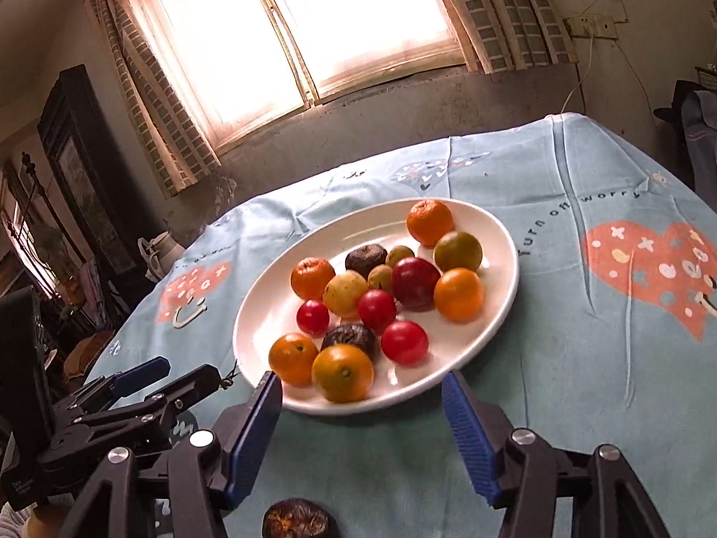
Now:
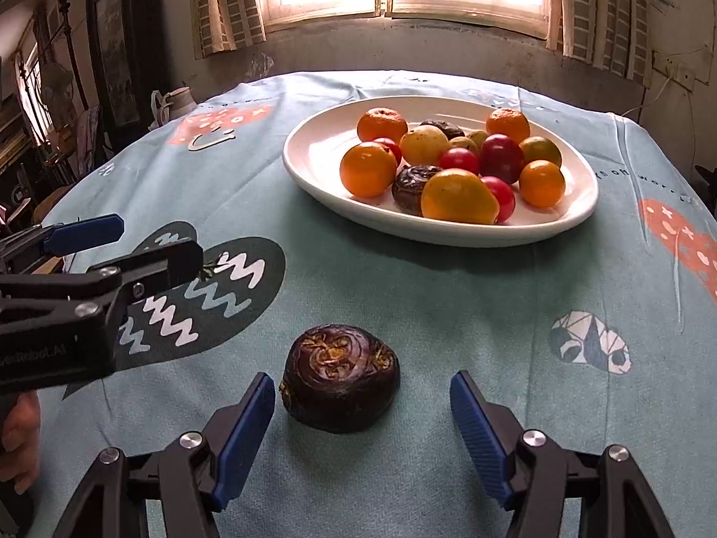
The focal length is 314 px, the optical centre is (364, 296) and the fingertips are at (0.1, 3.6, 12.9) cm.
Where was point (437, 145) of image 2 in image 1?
[351, 295]
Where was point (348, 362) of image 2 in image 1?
[292, 530]
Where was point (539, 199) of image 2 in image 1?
[459, 314]
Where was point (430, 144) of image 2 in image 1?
[344, 297]
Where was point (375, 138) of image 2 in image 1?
[307, 294]
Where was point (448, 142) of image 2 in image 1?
[365, 281]
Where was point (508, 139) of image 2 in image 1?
[416, 258]
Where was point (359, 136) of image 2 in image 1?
[295, 293]
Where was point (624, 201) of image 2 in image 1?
[563, 251]
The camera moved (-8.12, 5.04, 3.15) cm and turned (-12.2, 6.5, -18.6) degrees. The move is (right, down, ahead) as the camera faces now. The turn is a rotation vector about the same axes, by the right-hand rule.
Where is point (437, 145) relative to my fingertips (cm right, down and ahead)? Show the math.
Same point in image 1: (351, 295)
Lens distortion: too large to triangulate
Depth by eye: about 20.7 cm
Right of the camera: about 5.3 cm
Down from the camera: about -11.0 cm
From the fingertips = (right, down, depth) - fingertips = (5.3, -11.0, 20.7) - (0.1, 3.6, 12.9) = (5.2, -14.6, 7.8) cm
Between the fingers? no
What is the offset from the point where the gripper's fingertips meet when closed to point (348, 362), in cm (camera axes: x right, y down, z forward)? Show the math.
Same point in image 1: (292, 530)
Lens distortion: too large to triangulate
Depth by eye: about 11.3 cm
Right of the camera = (x - centre x) * depth / focal length = (348 - 364) * 11.3 / 314 = -0.6 cm
Down from the camera = (y - centre y) * depth / focal length = (362 - 296) * 11.3 / 314 = 2.4 cm
From the fingertips = (right, down, depth) - fingertips = (-0.6, 2.4, 11.3) - (0.1, 3.6, 12.9) = (-0.7, -1.2, -1.6) cm
Between the fingers? maybe
